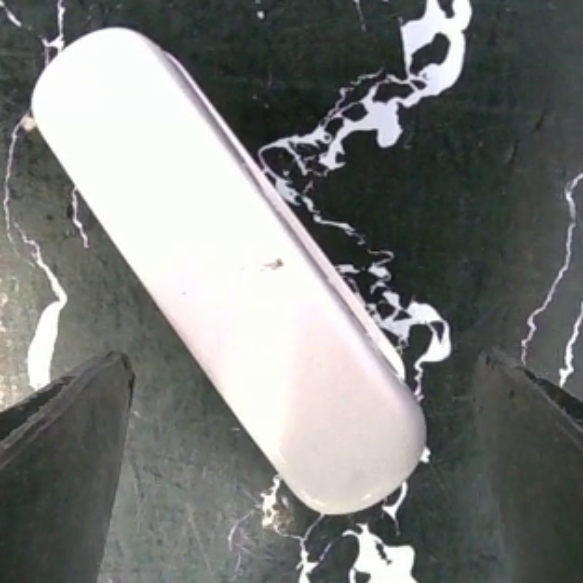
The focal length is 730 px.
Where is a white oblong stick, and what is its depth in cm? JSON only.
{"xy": [282, 338], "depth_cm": 13.5}
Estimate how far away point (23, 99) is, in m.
0.173
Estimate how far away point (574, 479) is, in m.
0.096
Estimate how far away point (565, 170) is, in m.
0.182
